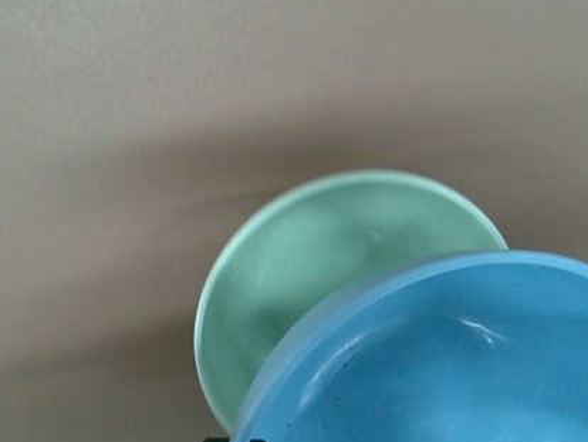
| the spot at column 181, row 203 distance to camera | 0.24 m |
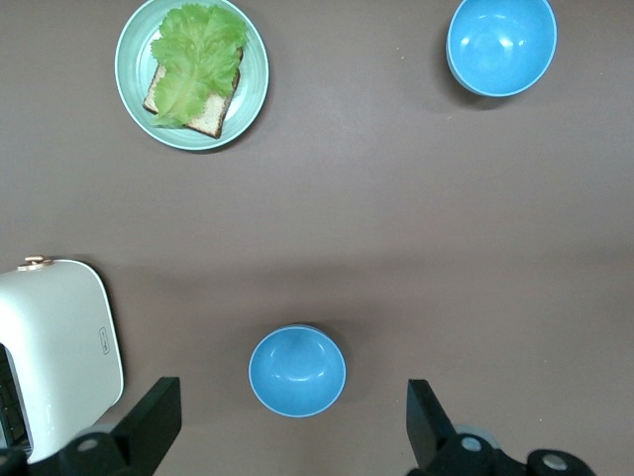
| the spot at column 543, row 368 distance to camera | 0.59 m |
